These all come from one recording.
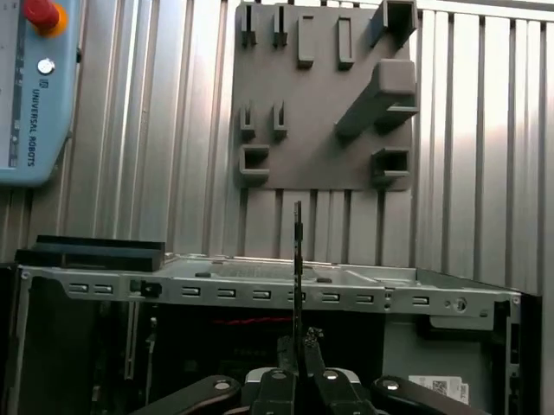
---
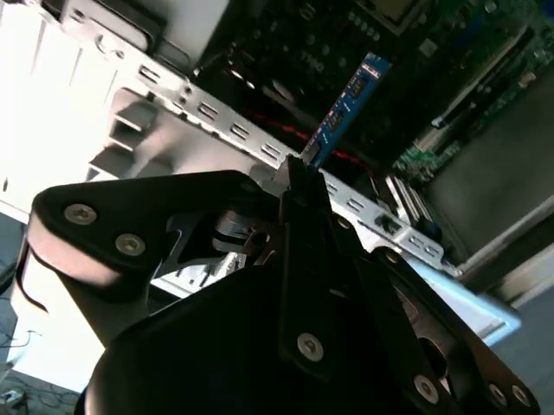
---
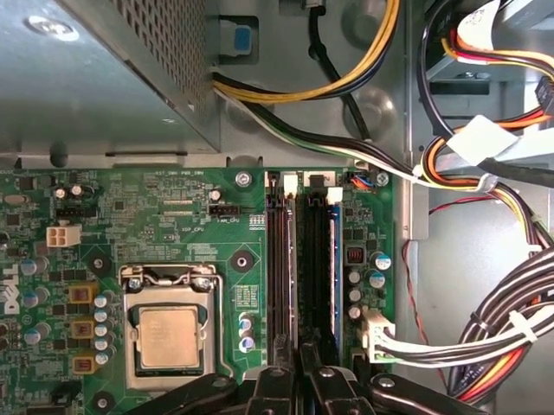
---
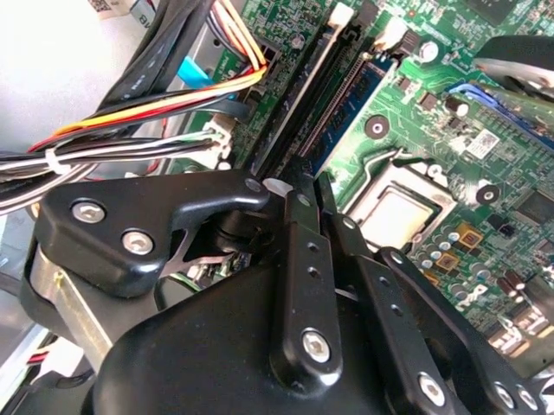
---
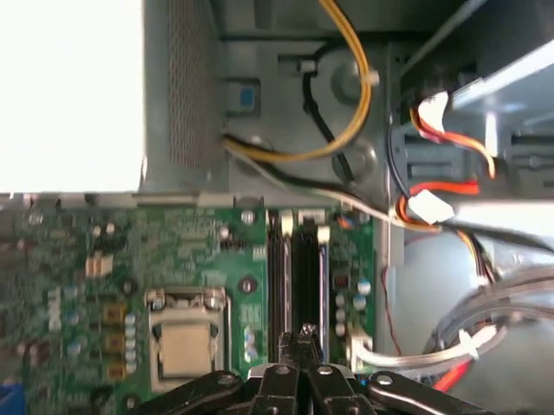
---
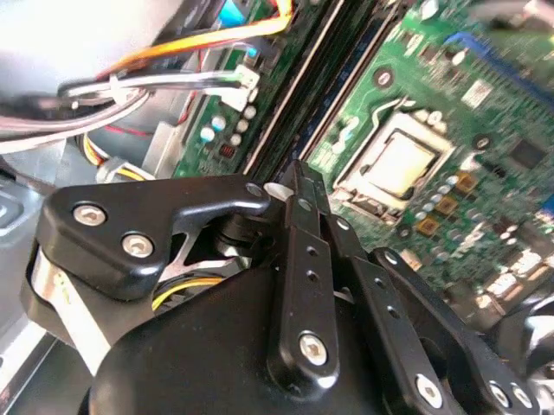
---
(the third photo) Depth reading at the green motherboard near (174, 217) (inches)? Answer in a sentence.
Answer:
The depth is 7.1 inches.
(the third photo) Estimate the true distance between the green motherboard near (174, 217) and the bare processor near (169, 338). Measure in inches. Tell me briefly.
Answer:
~2.5 inches
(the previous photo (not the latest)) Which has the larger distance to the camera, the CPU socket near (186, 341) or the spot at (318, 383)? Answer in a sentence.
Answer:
The CPU socket near (186, 341) is deeper.
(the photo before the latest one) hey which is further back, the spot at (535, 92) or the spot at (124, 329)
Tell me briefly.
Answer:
The spot at (124, 329), I'd say.
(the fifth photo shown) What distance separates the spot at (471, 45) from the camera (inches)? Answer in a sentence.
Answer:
I'd estimate 5.6 inches.
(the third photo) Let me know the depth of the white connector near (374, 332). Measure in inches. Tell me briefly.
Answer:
About 6.4 inches from the camera.
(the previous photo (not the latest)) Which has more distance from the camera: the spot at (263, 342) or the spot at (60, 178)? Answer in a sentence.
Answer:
It would be the spot at (263, 342).
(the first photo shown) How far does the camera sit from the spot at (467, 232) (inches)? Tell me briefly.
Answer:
Roughly 15.7 inches.
